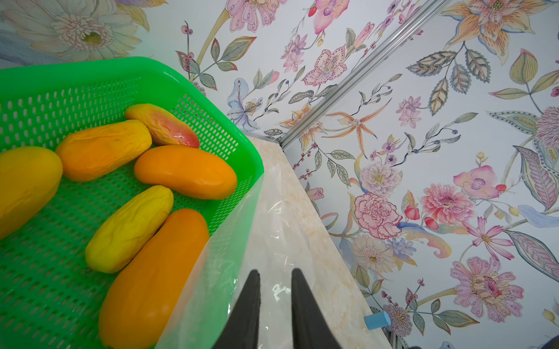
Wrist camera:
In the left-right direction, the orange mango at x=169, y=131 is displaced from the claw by 6.9 inches left.
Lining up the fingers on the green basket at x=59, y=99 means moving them 8.8 inches left and 2.3 inches up.
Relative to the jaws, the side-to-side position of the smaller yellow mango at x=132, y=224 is 6.0 inches left.
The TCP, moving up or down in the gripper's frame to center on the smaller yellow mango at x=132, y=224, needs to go 2.1 inches down.
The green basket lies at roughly 7.9 inches from the camera.
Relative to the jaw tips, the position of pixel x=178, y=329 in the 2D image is lower.
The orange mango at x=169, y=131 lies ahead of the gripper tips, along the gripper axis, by 10.0 inches.
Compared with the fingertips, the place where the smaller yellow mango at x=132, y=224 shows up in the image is higher.
